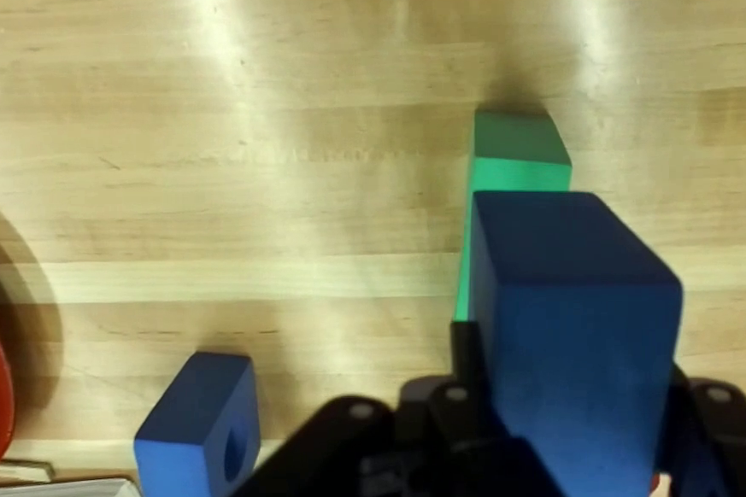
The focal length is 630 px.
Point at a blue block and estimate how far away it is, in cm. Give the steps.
Location: (575, 289)
Edges: (484, 348), (673, 352)
Size in the image = √((673 - 484)² + (352 - 348)²) = 189 px
Real size ≈ 3.9 cm
Distance from the camera = focal length · real size / size in the image = 630 · 3.9 / 189 = 13.0 cm
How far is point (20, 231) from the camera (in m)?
0.34
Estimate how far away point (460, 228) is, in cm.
32.1
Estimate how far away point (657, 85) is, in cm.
28.3
